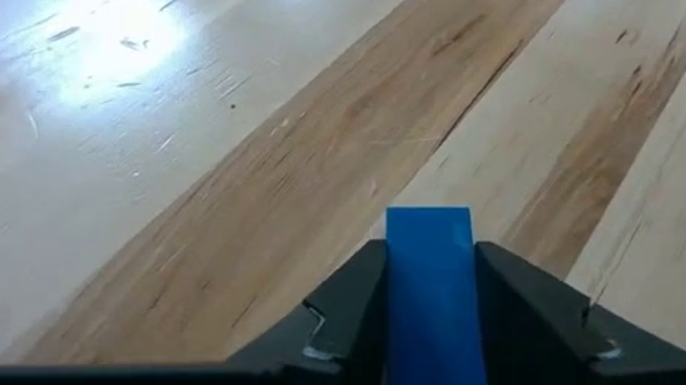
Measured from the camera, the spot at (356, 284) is 3.2 inches away.
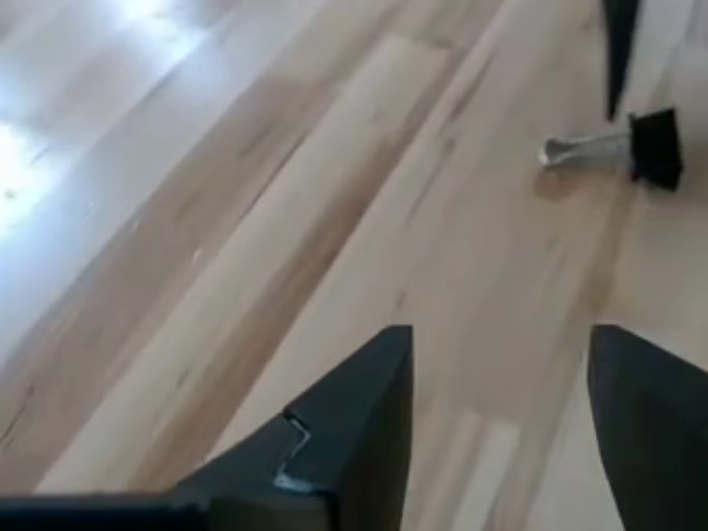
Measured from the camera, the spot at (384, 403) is 3.1 inches away.
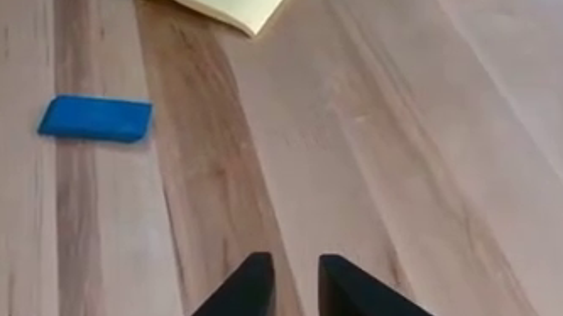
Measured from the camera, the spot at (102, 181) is 9.0 inches away.
